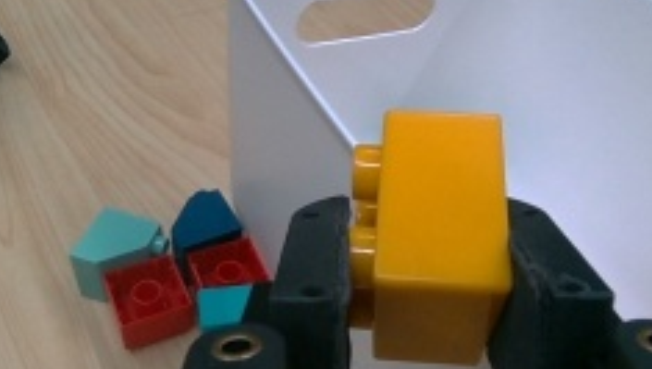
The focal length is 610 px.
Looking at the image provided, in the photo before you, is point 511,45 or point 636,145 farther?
point 511,45

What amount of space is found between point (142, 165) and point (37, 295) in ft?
0.32

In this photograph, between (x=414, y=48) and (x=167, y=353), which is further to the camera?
(x=414, y=48)

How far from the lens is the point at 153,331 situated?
272 mm

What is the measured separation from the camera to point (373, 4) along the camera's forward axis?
0.54m

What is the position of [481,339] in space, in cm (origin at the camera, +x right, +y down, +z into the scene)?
(2.4, 2.4, 9.1)

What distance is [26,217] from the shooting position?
0.32 metres

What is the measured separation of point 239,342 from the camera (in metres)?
0.07

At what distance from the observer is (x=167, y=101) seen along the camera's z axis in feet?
1.33

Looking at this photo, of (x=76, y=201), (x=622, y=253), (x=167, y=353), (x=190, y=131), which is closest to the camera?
(x=167, y=353)

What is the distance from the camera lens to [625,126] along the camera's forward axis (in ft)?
0.96

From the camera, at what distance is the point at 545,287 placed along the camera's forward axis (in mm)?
74

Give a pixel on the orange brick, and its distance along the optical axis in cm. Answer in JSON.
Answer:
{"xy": [442, 234], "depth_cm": 8.9}

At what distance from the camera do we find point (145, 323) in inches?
10.45

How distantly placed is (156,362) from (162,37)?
0.27 metres

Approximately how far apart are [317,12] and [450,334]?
45.5 cm

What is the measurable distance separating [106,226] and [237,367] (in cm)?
23.8

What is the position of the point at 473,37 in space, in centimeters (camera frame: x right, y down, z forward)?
(8.5, -8.4, 34.5)
